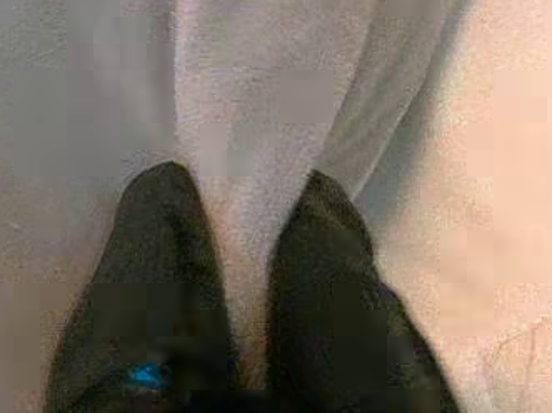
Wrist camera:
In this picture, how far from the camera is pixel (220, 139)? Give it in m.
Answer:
0.086m.
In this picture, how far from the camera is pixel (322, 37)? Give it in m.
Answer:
0.103m.
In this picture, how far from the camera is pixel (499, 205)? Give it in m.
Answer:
0.196m.
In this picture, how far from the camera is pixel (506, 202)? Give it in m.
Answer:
0.196m.
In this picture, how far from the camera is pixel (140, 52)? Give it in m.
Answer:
0.104m.
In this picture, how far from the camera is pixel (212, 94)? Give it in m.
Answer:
0.092m.
